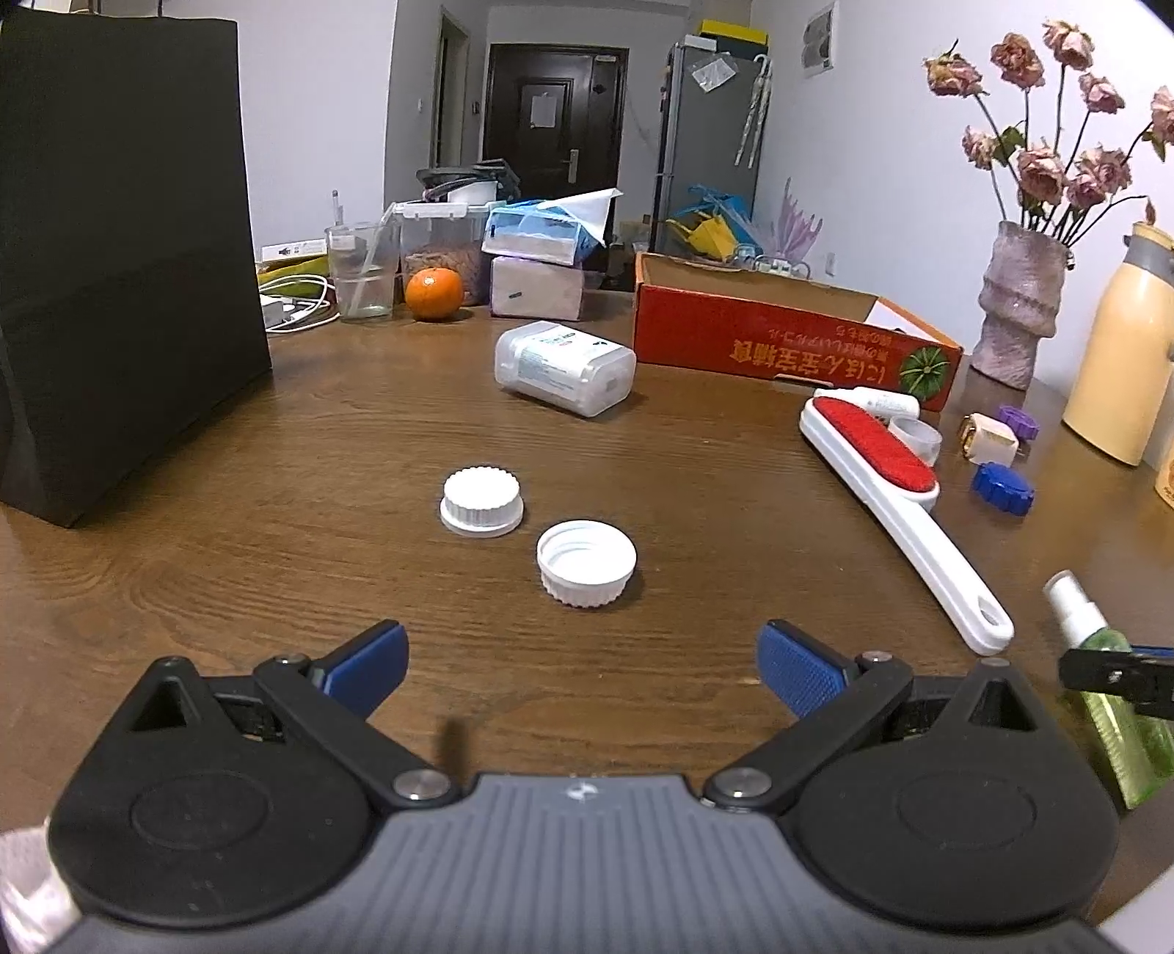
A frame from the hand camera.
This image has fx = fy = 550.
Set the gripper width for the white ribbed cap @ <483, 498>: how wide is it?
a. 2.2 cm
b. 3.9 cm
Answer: b
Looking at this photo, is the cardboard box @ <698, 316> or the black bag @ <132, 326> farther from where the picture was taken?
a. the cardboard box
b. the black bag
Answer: a
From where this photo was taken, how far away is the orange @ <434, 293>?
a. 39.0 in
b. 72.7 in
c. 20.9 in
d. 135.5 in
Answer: c
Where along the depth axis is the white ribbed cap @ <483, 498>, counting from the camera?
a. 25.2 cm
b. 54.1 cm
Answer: a
